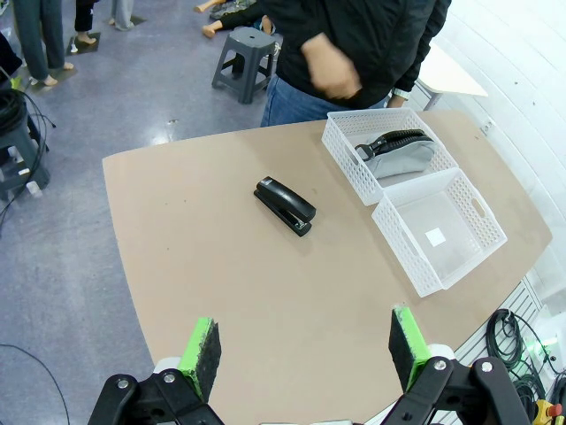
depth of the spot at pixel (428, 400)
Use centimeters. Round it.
It's about 8 centimeters away.
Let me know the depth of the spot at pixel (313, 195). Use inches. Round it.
The spot at pixel (313, 195) sits about 24 inches away.
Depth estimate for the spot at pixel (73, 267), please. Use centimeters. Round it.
Depth: 125 centimeters.
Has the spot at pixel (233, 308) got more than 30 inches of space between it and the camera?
No
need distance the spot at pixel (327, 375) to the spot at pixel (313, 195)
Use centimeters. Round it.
Just about 34 centimeters.
